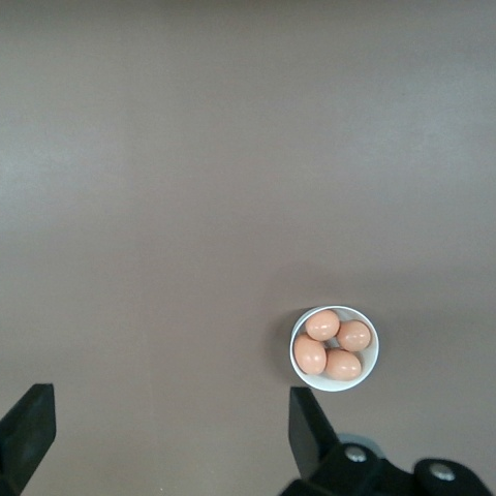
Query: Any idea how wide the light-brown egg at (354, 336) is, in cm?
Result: 4.2 cm
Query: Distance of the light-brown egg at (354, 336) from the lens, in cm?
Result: 52.7 cm
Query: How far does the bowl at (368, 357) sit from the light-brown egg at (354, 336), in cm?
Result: 3.9 cm
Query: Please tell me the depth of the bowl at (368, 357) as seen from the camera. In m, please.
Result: 0.537 m
